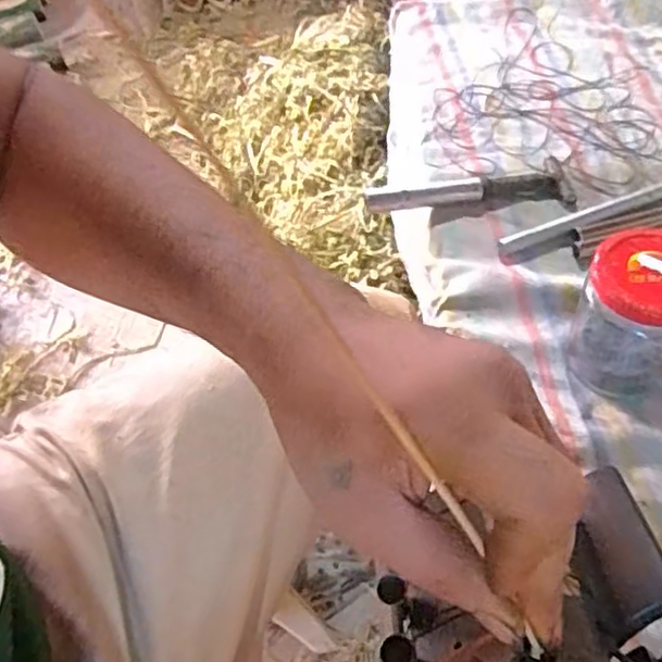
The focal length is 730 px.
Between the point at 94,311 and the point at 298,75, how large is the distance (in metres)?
0.535

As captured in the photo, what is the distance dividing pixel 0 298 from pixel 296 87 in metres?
0.621

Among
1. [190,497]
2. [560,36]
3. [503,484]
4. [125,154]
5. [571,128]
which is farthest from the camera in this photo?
[560,36]

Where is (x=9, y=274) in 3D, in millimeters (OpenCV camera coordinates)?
(-557, -98, 1298)

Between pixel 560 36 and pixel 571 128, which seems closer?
pixel 571 128

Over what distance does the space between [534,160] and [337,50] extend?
31.19 inches

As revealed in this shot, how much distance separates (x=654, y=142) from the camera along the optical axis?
593 millimetres

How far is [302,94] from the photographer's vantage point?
125.6cm

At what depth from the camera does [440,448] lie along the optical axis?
199mm

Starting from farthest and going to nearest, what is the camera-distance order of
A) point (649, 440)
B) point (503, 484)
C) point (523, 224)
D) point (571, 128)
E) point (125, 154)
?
point (571, 128) → point (523, 224) → point (649, 440) → point (125, 154) → point (503, 484)

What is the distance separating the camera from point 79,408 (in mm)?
532

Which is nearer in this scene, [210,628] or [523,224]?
[210,628]

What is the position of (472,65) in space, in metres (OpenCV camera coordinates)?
(0.132, -0.248, 0.678)

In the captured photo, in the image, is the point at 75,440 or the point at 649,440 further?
the point at 75,440

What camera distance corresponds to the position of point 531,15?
70.7 centimetres

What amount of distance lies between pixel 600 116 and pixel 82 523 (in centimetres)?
51.5

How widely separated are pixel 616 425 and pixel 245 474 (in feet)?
0.811

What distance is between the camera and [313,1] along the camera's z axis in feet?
5.625

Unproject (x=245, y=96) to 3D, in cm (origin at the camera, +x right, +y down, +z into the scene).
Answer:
(-16.0, -44.0, 138.2)

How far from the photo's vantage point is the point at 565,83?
64.7 cm

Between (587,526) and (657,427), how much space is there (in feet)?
0.470

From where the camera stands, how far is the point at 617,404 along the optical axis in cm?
45.1

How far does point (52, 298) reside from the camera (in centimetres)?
127.3
